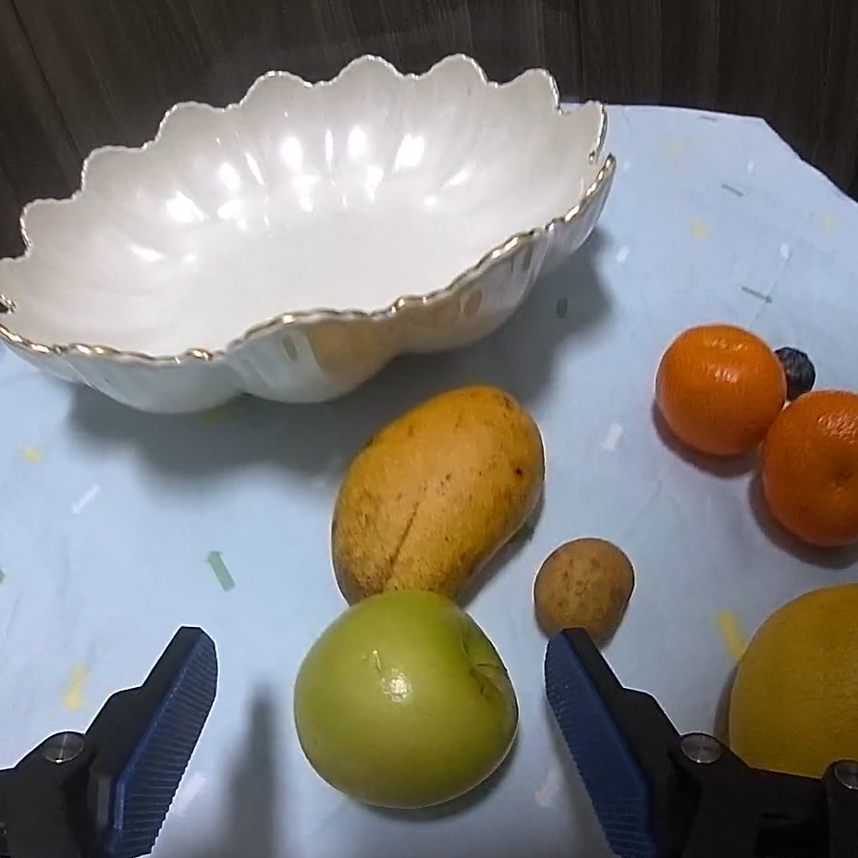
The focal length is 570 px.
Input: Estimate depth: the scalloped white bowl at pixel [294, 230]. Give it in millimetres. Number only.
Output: 283
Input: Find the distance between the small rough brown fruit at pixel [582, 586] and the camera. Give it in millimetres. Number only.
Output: 129
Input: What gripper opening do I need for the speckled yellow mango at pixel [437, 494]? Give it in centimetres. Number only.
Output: 4.6
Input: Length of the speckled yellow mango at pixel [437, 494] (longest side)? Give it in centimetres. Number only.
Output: 7.1
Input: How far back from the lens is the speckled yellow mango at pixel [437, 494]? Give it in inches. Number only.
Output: 5.6
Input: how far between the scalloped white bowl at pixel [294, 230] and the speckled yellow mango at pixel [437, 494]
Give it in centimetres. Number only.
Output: 20.8
